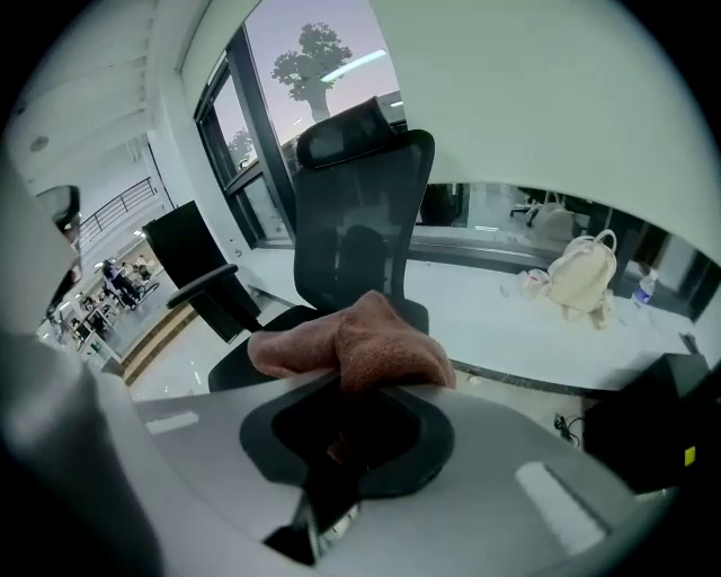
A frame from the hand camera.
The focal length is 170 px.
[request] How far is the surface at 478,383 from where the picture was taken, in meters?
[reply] 0.47 metres
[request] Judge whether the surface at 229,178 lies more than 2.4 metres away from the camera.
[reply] No
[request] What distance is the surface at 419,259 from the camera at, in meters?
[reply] 0.76 metres
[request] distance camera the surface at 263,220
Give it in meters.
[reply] 1.66 metres
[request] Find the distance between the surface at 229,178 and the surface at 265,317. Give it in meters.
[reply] 1.39 metres
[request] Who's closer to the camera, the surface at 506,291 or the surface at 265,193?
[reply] The surface at 506,291
